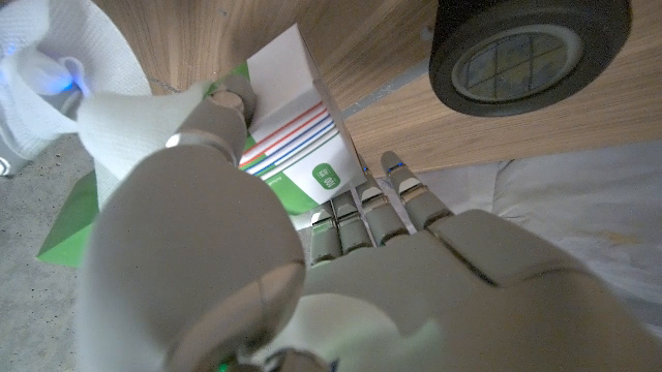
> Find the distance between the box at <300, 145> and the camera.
4.4 in.
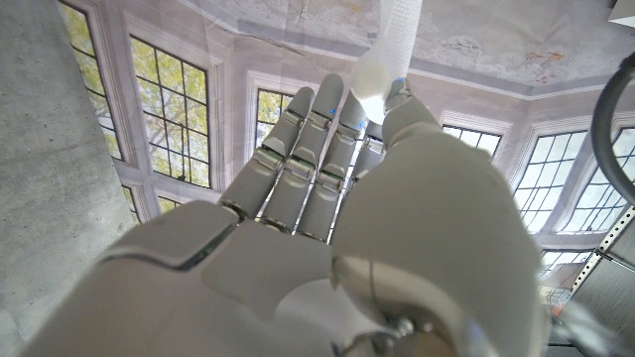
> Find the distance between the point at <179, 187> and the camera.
24.1 in.
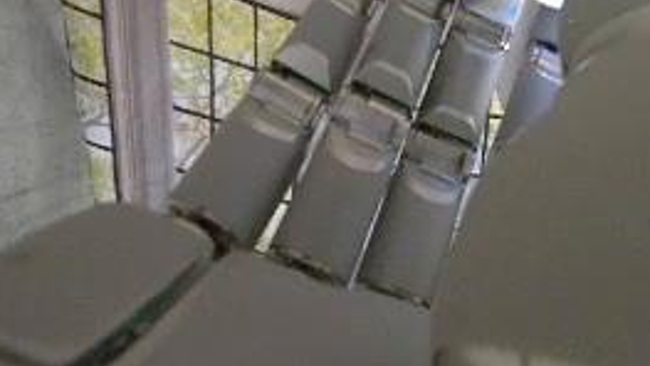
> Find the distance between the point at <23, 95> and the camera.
33.3 in.
